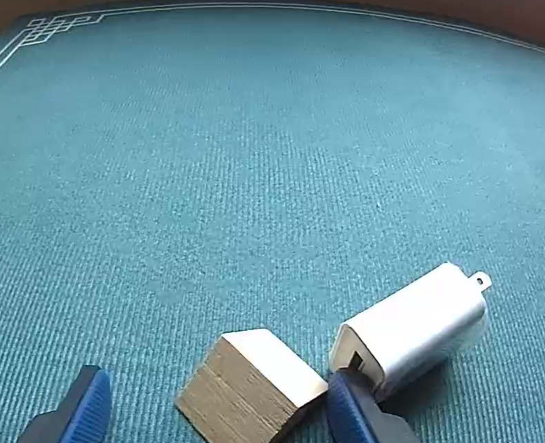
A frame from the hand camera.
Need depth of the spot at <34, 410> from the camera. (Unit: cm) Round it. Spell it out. eleven centimetres
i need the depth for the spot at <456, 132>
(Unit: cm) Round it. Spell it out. twenty-four centimetres
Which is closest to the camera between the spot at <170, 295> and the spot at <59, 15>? the spot at <170, 295>
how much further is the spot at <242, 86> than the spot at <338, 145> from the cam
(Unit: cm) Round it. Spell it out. four centimetres
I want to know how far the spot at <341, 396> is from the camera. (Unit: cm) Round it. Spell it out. ten centimetres
